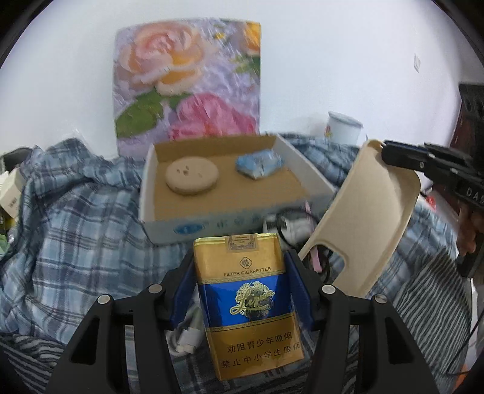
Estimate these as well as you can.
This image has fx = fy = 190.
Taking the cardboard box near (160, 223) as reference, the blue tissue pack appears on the right side in the photo.
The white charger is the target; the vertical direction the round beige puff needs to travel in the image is down.
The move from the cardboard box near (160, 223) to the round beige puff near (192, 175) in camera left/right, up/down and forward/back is 0.6 cm to the right, 6.0 cm up and 9.8 cm forward.
